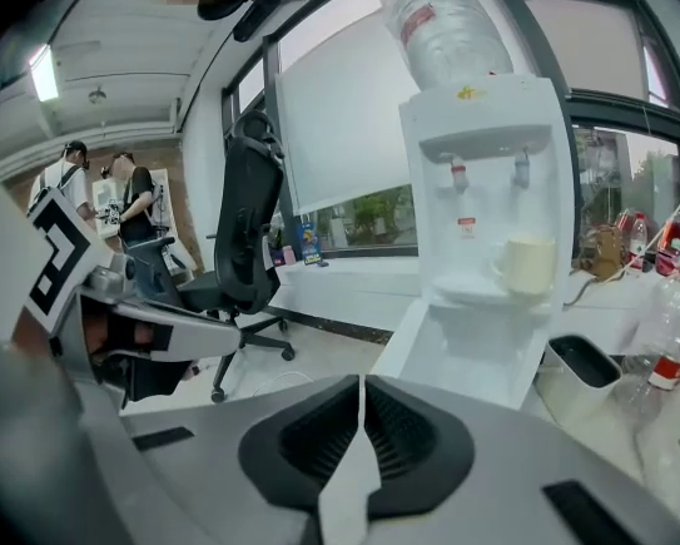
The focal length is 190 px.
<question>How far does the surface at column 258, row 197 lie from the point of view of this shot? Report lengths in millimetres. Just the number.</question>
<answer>839</answer>
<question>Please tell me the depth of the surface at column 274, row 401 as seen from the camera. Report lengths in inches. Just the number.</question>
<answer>2.8</answer>
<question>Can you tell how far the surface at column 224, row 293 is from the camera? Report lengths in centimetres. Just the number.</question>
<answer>71.6</answer>
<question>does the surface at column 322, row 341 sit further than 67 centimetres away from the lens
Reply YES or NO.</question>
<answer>YES</answer>
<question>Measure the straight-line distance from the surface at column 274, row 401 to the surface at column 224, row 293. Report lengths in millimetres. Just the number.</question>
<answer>781</answer>
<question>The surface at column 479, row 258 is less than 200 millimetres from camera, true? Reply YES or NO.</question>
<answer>NO</answer>
